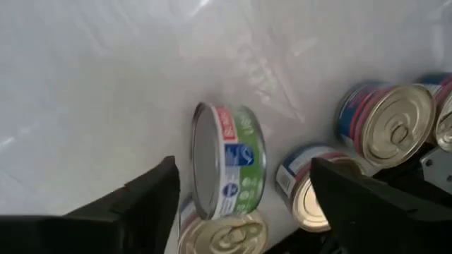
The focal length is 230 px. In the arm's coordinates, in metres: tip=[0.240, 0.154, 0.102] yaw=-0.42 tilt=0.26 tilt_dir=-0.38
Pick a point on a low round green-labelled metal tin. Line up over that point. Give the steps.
Low round green-labelled metal tin: pixel (227, 161)
Going straight down, the gripper lands at: (234, 144)
Error right in the picture ≈ -0.005 m
Error up in the picture ≈ -0.009 m
Picture right, in the arm's axes = (cos(yaw), sin(yaw)) = (cos(-0.42), sin(-0.42)) = (0.913, -0.408)
Picture up, in the arm's axes = (-sin(yaw), cos(yaw)) = (0.408, 0.913)
Move = error right * picture right + error up * picture up = -0.005 * (0.913, -0.408) + (-0.009) * (0.408, 0.913) = (-0.008, -0.006) m
Goal = tip + move = (0.240, 0.154) + (-0.008, -0.006) = (0.232, 0.148) m
Length of the move = sqrt((-0.008)^2 + (-0.006)^2) = 0.010 m
Lined up before the move (within 0.02 m)? 0.010 < 0.02, so yes
